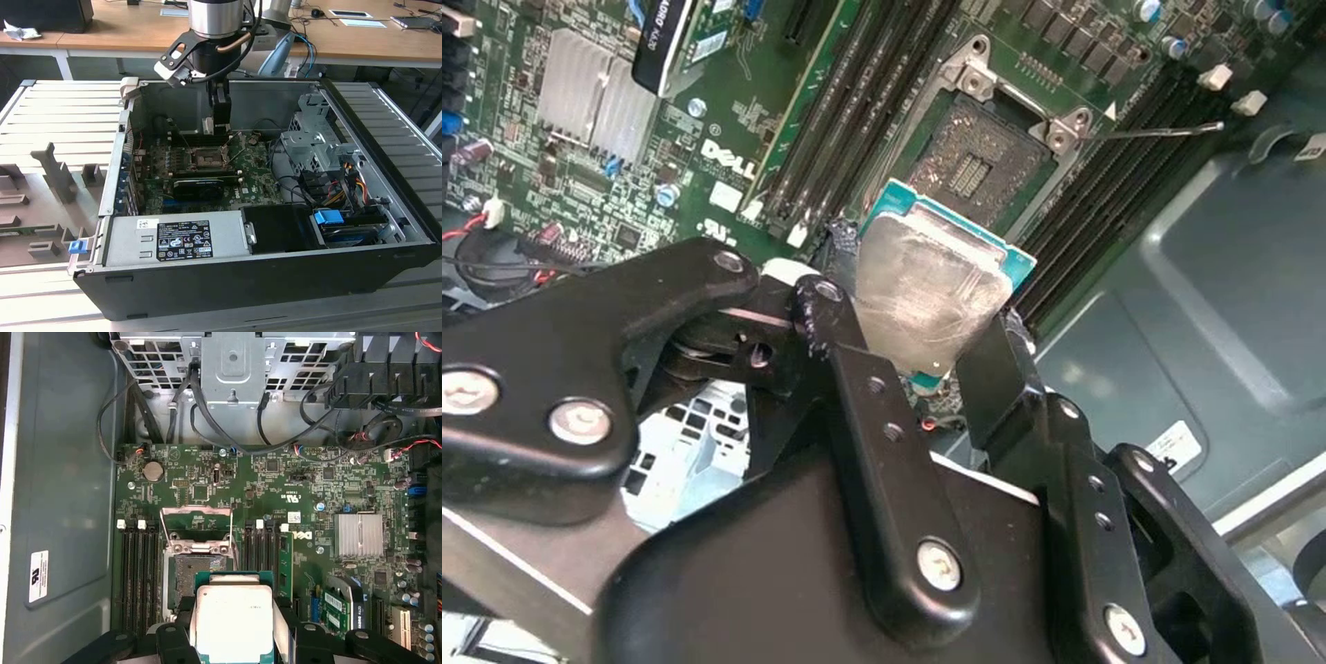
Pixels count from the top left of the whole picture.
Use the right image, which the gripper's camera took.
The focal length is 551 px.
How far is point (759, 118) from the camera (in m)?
0.243
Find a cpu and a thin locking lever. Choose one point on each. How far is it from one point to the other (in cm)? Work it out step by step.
Cpu: at (931, 283), depth ≈ 14.3 cm
Thin locking lever: at (1159, 133), depth ≈ 23.9 cm
Difference across the image ≈ 13.2 cm
Depth difference = 23.9 - 14.3 = 9.6 cm
Straight-line distance = √(difference across the image² + depth difference²) = √(13.2² + 9.6²) = 16.3 cm
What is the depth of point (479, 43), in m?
0.227
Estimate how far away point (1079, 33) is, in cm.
21.8
